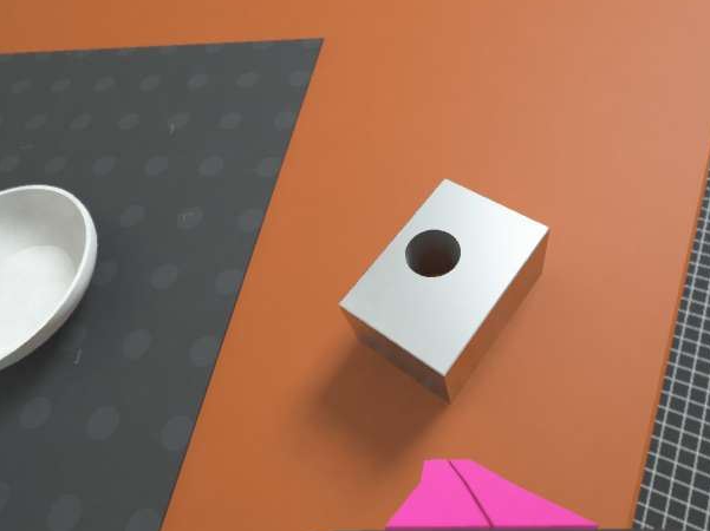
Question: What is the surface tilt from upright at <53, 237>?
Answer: 64°

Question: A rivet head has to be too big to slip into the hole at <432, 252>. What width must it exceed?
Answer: 0.9 in

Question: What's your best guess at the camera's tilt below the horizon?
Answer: 57°

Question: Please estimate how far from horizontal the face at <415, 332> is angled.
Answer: 0°

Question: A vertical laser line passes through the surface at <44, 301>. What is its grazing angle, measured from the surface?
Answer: 90°

